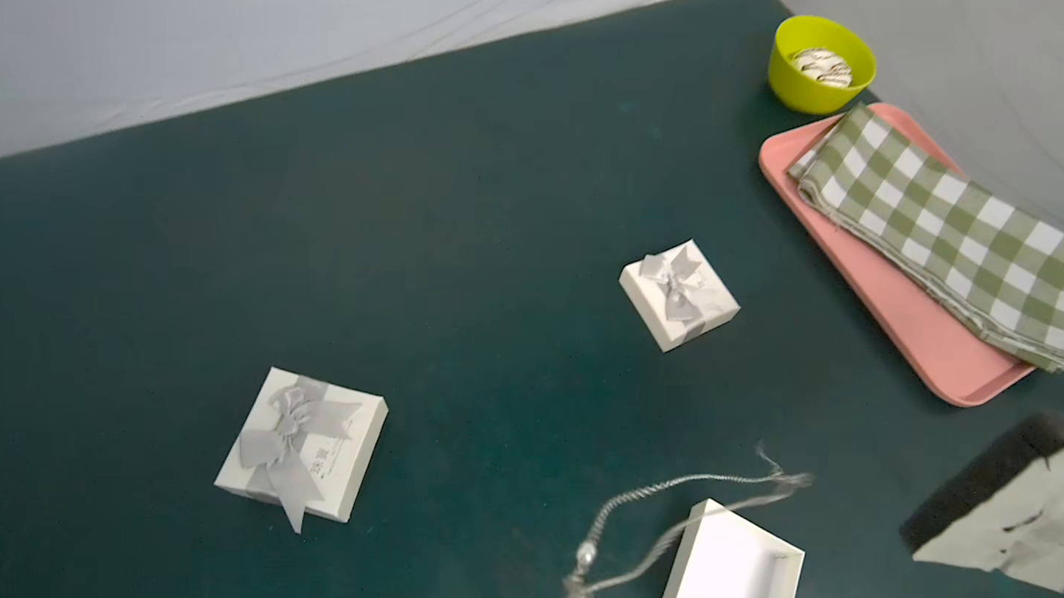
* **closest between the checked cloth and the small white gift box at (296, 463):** small white gift box
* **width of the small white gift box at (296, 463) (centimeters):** 7.9
